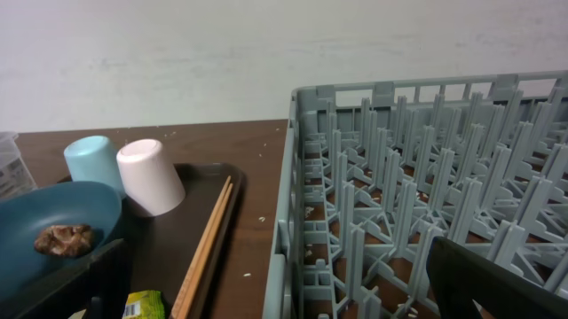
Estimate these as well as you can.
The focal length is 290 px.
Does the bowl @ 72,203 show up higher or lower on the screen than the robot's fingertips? higher
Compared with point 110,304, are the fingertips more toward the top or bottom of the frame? top
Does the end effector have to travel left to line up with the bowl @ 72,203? yep
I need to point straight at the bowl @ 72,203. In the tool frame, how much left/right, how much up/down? left: 0.272m, then down: 0.135m
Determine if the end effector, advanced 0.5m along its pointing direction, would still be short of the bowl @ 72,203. nope
